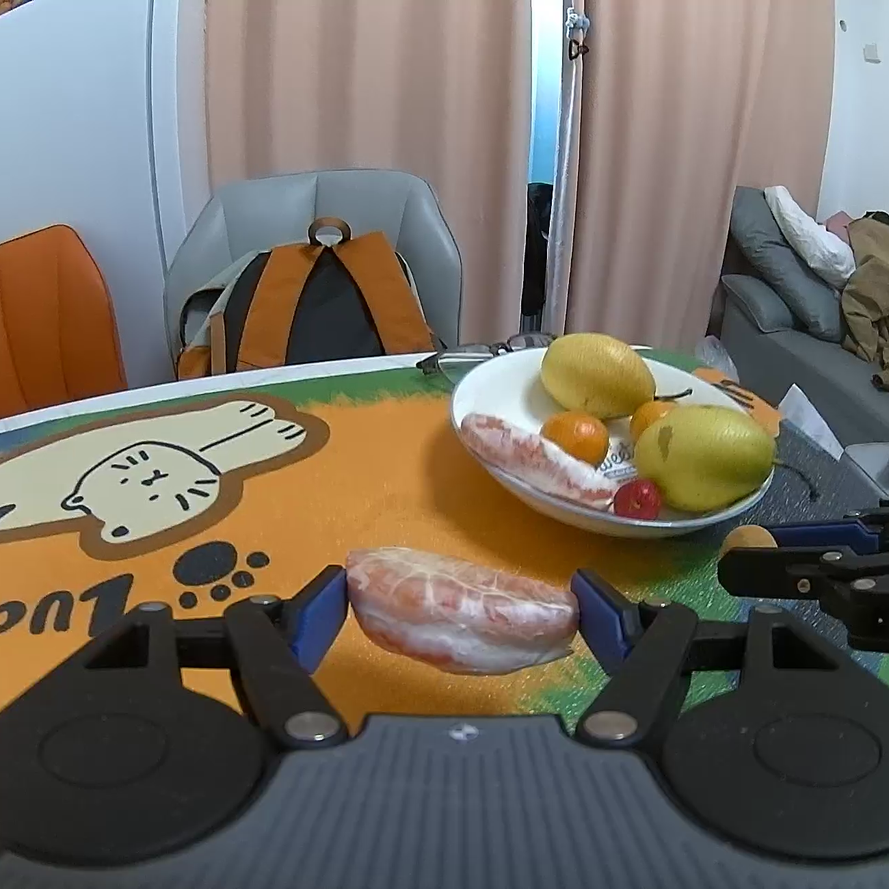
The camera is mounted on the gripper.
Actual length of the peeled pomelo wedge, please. approximately 6.4 cm
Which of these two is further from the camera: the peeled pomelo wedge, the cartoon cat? the cartoon cat
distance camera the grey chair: approximately 72.9 cm
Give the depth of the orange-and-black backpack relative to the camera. approximately 64.6 cm
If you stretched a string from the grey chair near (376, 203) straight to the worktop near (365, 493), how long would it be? approximately 60.9 cm
